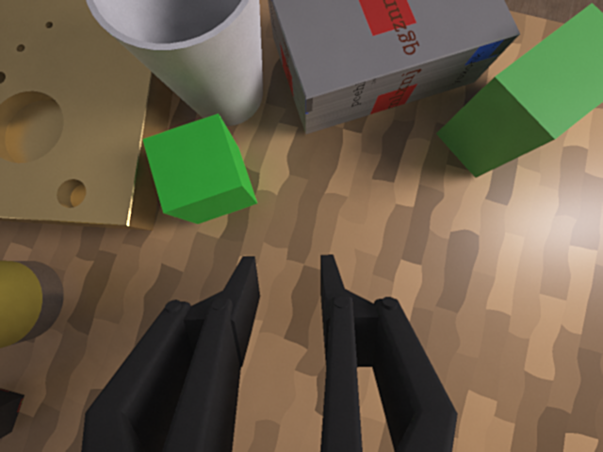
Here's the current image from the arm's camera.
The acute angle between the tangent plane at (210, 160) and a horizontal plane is 0°.
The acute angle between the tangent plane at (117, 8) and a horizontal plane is 82°.
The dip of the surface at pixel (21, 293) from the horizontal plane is 90°.
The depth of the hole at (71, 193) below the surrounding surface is 10 mm.
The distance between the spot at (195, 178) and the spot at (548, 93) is 190 mm.
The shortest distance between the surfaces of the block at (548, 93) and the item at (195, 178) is 143 mm.
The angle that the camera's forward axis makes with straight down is 8°.
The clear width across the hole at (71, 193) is 19 mm.
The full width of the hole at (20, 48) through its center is 6 mm.
